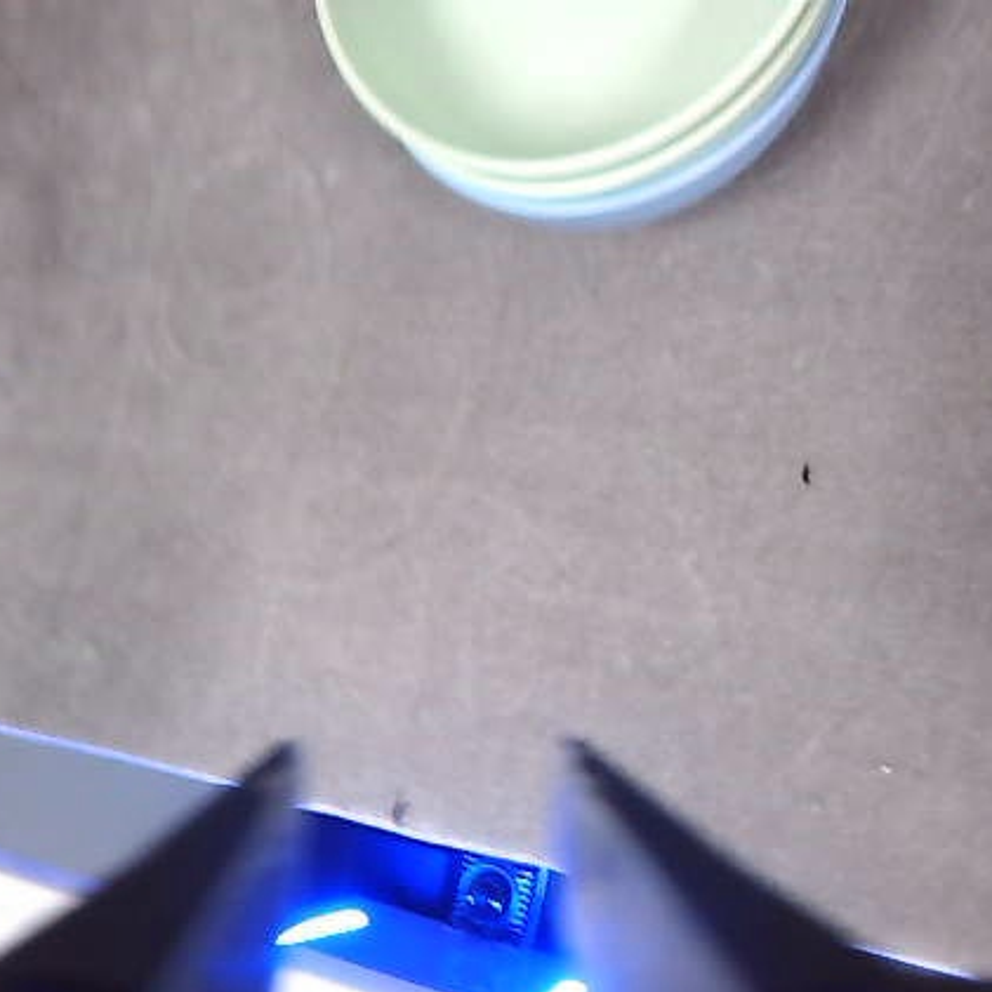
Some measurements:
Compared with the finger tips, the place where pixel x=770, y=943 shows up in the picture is lower.
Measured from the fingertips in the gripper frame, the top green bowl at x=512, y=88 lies 2.5 cm right, 9.0 cm up and 27.3 cm forward.
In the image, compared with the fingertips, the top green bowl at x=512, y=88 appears higher.
